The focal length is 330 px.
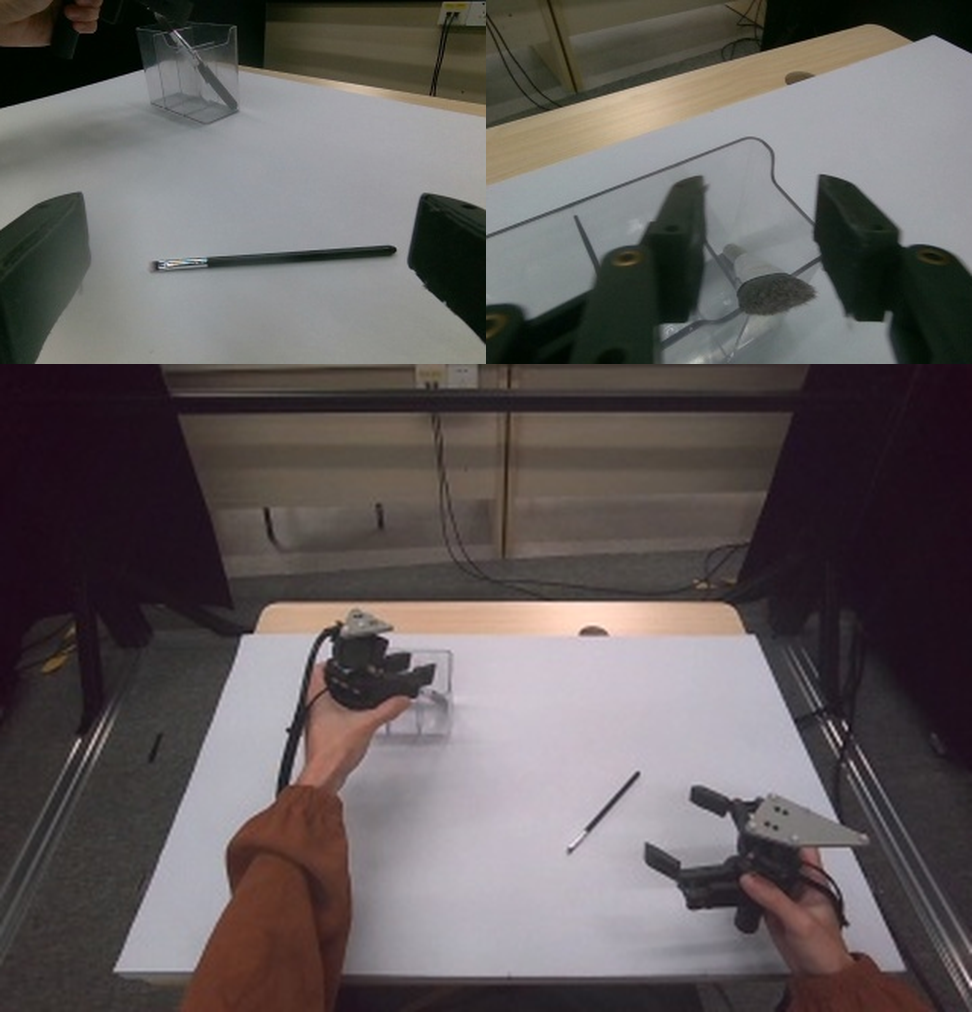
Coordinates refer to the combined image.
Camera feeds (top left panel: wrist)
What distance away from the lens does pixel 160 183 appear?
0.937 ft

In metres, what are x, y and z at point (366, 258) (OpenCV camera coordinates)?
(0.074, 0.046, 0.205)

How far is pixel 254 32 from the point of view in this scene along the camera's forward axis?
1.352m

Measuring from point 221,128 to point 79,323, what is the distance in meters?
0.258

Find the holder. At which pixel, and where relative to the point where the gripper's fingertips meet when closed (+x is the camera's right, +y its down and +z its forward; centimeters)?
(190, 103), offset (-6.3, -9.9, 27.7)

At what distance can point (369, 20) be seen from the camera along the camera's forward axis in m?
1.368

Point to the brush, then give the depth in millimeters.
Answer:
[277,256], 205 millimeters

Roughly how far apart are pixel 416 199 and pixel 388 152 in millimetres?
74

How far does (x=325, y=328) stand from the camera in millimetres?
168

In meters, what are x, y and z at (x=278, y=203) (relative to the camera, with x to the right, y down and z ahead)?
(0.027, 0.017, 0.255)

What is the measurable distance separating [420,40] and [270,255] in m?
1.405

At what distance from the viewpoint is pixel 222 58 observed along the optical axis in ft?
1.208

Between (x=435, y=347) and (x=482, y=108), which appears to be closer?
(x=435, y=347)

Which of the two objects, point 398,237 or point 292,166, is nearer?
point 398,237

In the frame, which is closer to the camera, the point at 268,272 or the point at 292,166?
the point at 268,272

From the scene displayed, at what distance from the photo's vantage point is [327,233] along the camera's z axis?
0.226 m

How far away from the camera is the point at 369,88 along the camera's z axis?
532 mm

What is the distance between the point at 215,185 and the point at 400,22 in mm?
1357

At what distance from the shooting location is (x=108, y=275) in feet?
0.659
